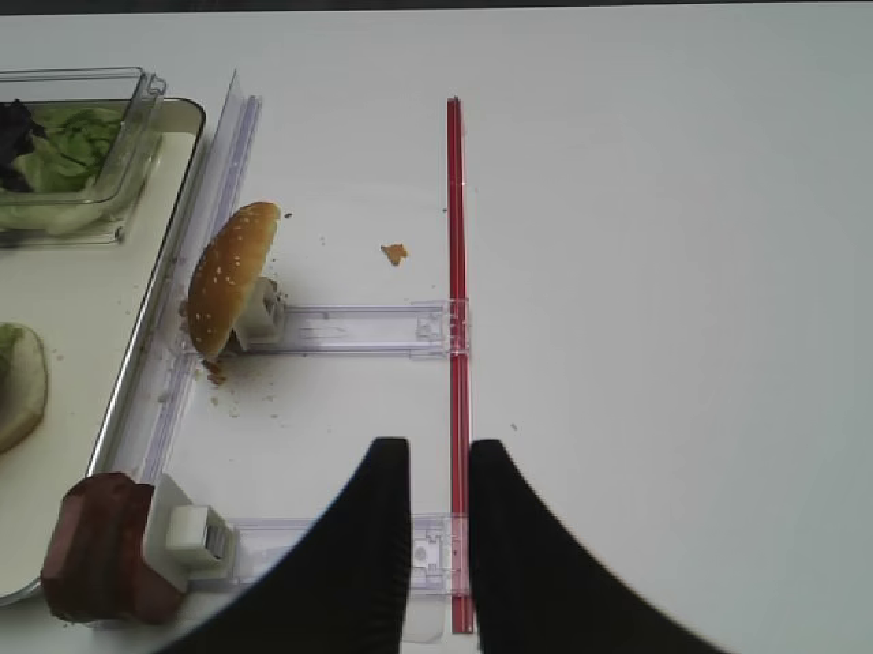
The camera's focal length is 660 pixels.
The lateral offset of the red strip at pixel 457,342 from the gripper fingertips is 12 millimeters right.
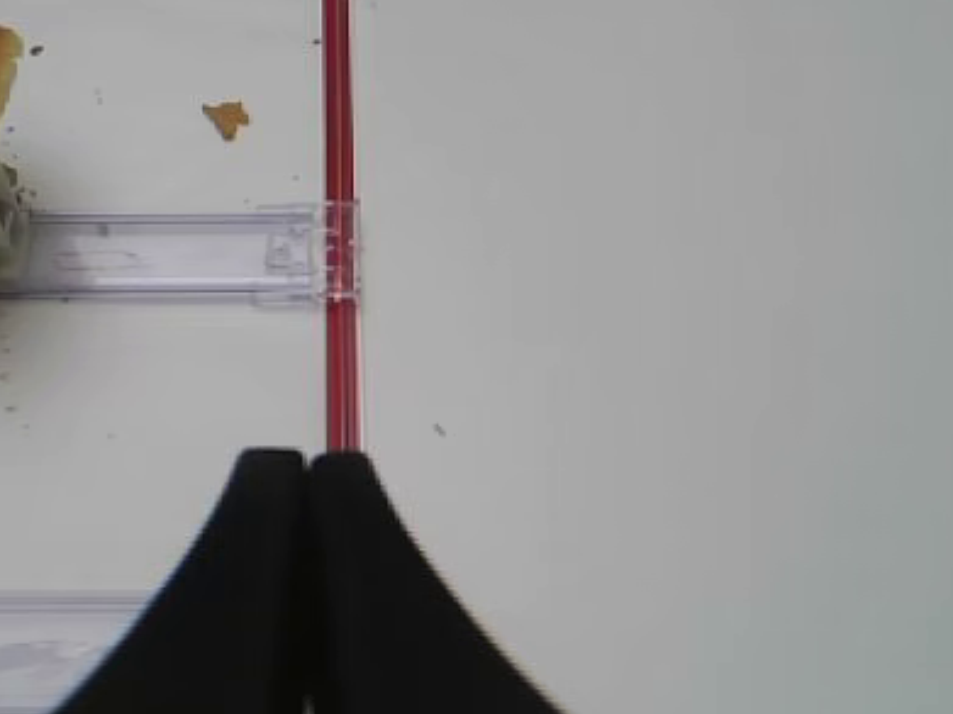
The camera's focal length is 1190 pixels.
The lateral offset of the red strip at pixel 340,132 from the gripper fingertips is 14 millimeters right.
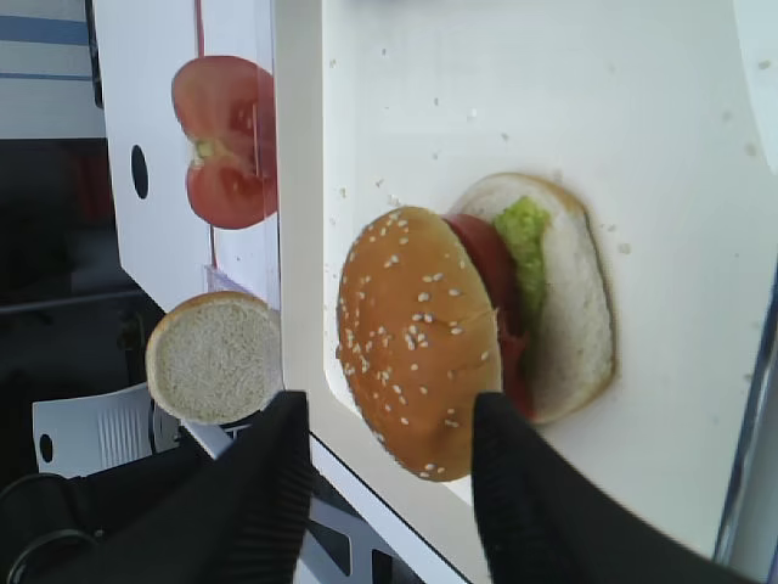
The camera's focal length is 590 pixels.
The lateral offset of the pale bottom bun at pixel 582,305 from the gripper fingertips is 61 millimeters right.
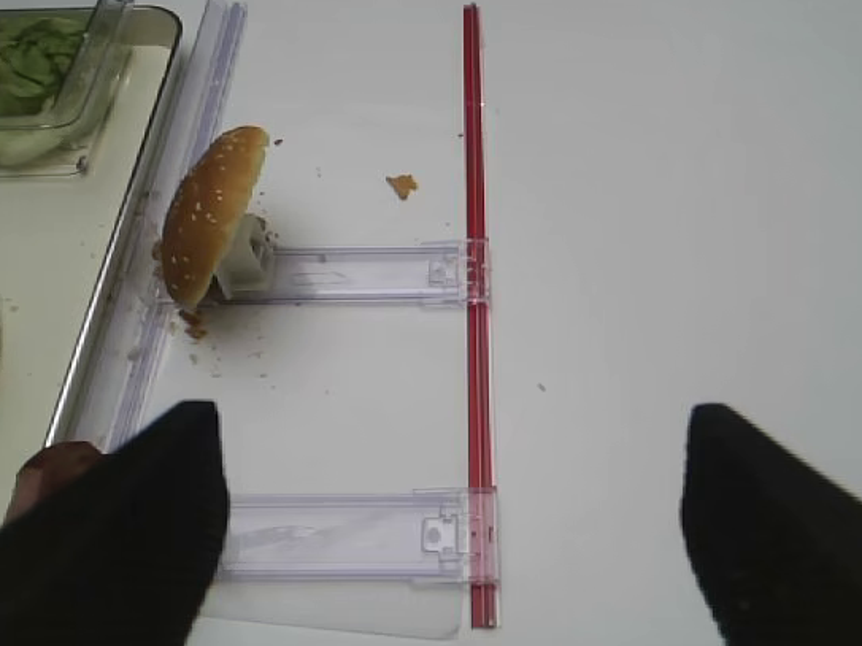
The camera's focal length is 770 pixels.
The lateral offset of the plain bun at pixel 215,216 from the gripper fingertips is 102 millimeters left.
